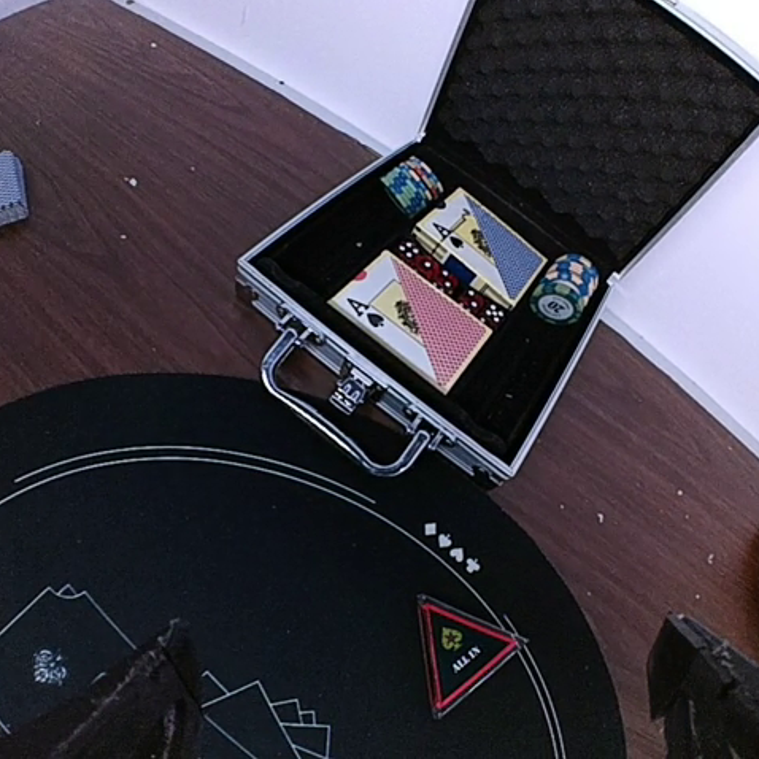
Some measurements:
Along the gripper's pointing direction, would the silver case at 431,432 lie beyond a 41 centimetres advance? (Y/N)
N
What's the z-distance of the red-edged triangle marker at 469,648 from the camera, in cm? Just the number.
27.1
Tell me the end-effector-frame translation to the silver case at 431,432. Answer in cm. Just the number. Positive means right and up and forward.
(0.3, -6.5, 20.1)
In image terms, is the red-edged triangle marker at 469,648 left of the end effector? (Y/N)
N
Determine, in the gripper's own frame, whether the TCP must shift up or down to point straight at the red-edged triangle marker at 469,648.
down
